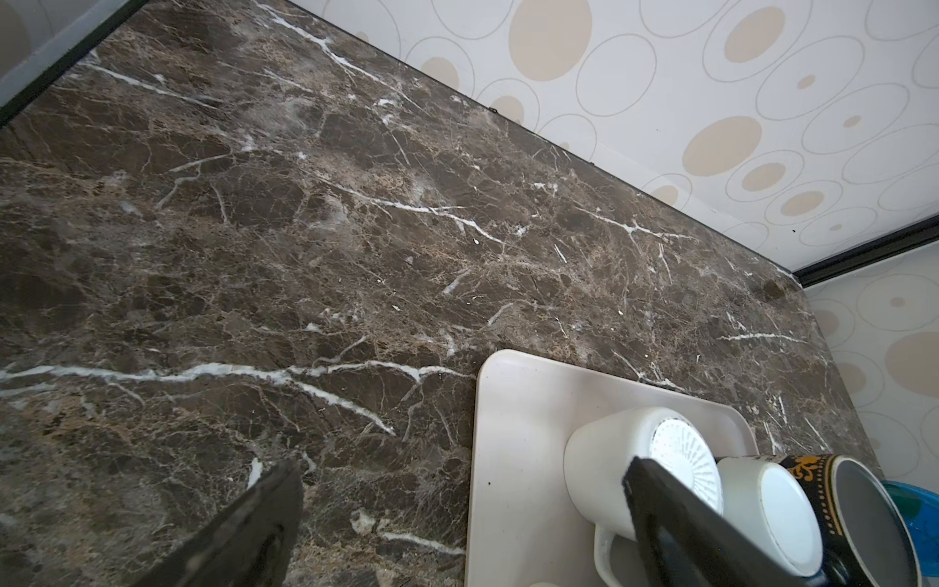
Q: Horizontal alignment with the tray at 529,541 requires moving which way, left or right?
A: right
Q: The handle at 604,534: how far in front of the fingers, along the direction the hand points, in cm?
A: 9.6 centimeters
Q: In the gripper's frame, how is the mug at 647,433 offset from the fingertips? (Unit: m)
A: 0.135 meters right, 0.104 meters down, 0.109 meters forward
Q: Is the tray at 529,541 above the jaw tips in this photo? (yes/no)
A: no
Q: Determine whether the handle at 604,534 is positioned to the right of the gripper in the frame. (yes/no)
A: yes
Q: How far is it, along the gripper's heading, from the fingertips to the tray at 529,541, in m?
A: 0.089 meters
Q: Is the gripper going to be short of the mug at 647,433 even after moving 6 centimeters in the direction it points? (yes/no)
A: yes
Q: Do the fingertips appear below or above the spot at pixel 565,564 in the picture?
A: above
